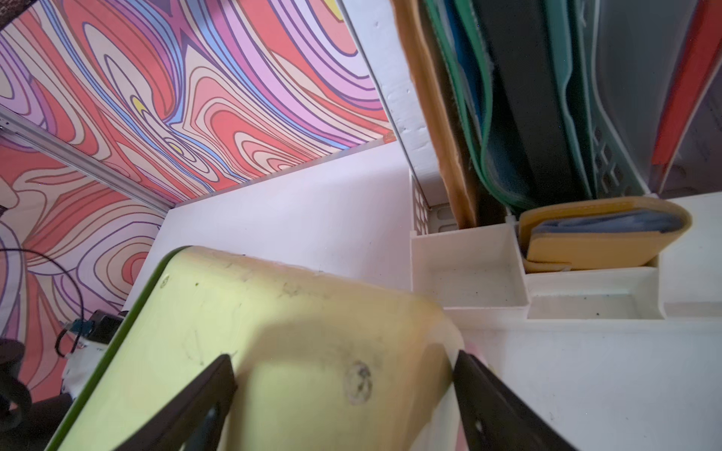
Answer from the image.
How much more forward travel do the fingers need to be level with the yellow pouch at pixel x=552, y=251? Use a full sentence.
Answer:
The fingertips would come level with the yellow pouch at pixel x=552, y=251 after a forward move of 9.2 cm.
How far forward must the end effector still travel before its fingertips come level with the white divided tray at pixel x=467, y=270? Use a full sentence.
Answer:
Looking down the gripper's axis, the fingertips are behind the white divided tray by 17.0 cm.
side-to-side offset of the yellow pouch at pixel x=552, y=251 from fingertips
Use a full sentence.
Answer:
The off-center distance of the yellow pouch at pixel x=552, y=251 from the gripper centerline is 14.4 cm to the right.
